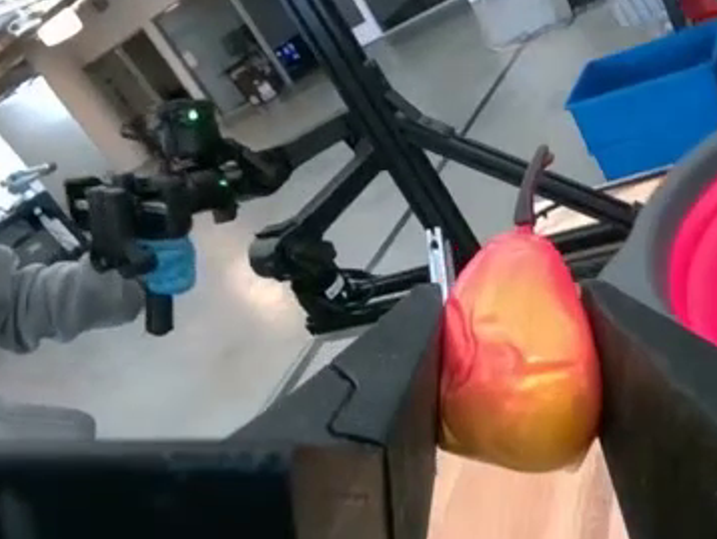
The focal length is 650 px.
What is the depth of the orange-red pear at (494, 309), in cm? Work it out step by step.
True size ≈ 2.0 cm
Opposite edges: (445, 309), (583, 309)
Size in pixels = 583 - 445 = 138 px
Distance from the camera = focal length × true size / size in pixels = 650 × 2.0 / 138 = 9.4 cm
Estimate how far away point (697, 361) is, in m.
0.07
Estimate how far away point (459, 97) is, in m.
4.35
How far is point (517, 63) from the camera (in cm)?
428.2
